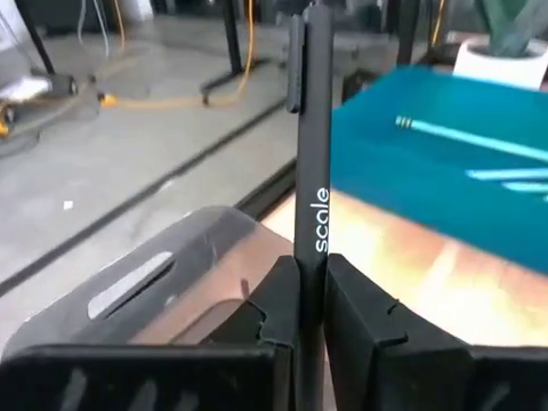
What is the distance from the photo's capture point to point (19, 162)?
2.195 m

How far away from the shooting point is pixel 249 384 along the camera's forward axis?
3.5cm

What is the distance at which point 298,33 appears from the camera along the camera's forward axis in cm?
10.4

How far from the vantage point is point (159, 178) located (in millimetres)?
1957

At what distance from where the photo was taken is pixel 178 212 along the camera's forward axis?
1722 mm

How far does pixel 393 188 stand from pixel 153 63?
140.75 inches

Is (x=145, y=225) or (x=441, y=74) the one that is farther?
(x=145, y=225)

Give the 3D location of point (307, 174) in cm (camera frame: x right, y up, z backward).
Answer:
(0.9, 0.9, -10.4)

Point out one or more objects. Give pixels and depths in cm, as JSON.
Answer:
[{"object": "black pen", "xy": [309, 136], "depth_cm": 10.4}, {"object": "white lettering", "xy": [321, 246], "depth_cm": 10.1}]

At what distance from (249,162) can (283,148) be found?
0.221 meters

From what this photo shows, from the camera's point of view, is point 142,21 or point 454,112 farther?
point 142,21

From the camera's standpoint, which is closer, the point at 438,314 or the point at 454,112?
the point at 438,314

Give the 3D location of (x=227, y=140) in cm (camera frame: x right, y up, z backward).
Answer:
(-27.4, 38.3, -220.8)

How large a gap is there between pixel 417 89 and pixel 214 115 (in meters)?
2.174

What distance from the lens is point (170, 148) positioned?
2.184 m

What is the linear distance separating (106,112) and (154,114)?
389 mm

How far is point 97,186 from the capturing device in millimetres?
1942

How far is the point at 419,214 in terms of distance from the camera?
316 mm
